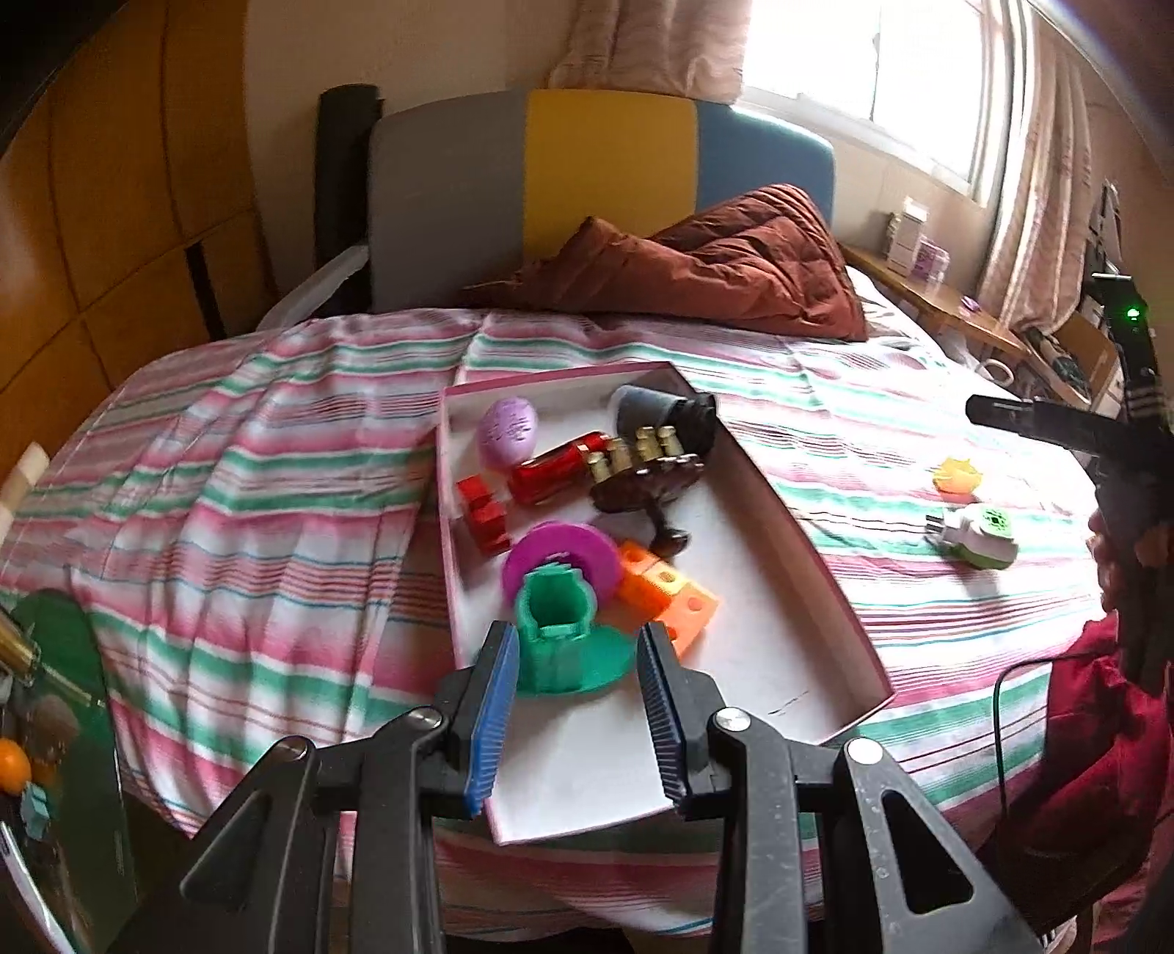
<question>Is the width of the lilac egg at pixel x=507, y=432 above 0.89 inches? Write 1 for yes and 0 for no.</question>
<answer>1</answer>
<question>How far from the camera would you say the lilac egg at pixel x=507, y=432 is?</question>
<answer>274 millimetres.</answer>
